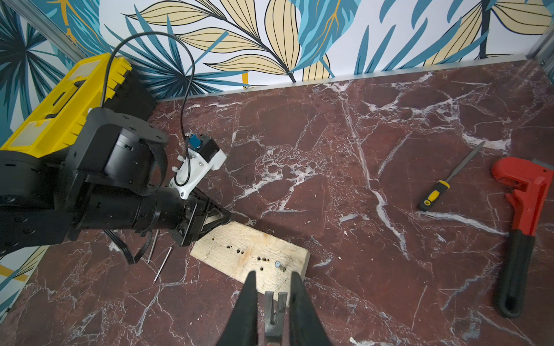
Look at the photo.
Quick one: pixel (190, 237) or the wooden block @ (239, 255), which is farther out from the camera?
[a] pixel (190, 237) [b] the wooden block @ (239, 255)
b

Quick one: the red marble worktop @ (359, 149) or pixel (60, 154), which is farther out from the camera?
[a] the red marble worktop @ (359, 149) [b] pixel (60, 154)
a

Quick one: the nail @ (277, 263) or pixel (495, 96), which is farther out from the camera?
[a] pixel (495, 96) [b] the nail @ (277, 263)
a

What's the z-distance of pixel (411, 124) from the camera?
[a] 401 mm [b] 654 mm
a

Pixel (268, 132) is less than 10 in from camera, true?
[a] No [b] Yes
a

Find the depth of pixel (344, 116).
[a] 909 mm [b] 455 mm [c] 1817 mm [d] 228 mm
b

